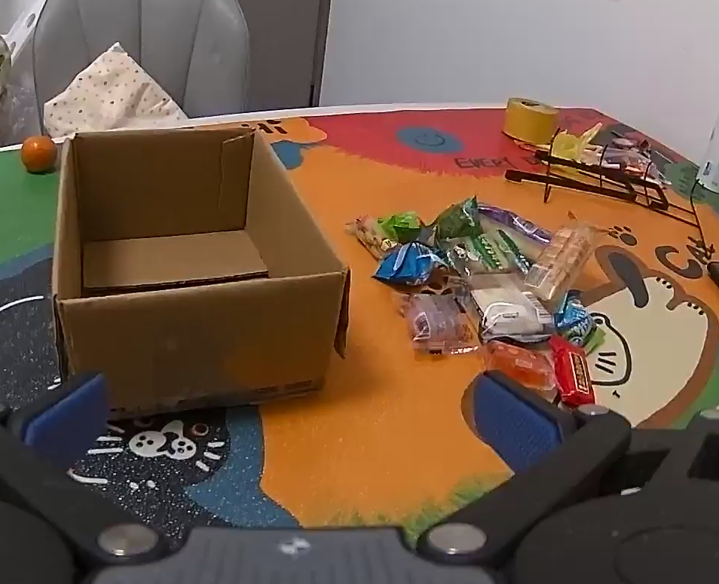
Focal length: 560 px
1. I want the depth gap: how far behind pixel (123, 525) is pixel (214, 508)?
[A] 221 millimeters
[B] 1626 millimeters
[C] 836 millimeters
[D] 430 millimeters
[A] 221 millimeters
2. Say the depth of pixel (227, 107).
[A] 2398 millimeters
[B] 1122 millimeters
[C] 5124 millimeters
[B] 1122 millimeters
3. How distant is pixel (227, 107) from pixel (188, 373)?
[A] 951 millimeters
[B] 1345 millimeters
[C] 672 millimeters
[A] 951 millimeters
